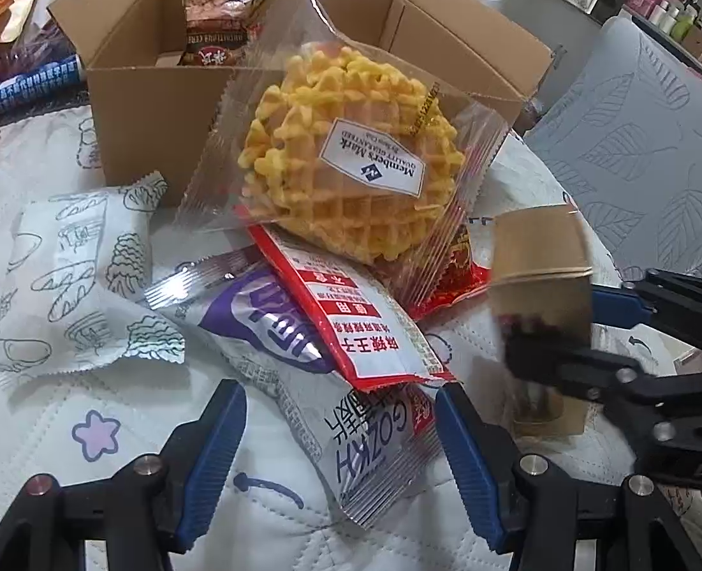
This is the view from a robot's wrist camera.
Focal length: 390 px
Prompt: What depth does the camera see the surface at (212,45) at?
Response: 0.245 m

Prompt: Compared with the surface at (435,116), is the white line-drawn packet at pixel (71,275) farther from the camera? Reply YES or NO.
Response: NO

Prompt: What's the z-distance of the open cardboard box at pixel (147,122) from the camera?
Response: 0.147 m

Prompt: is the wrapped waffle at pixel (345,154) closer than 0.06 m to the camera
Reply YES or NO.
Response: NO

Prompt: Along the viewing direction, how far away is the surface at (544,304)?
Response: 0.124 m

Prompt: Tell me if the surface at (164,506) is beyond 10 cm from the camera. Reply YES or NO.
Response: NO

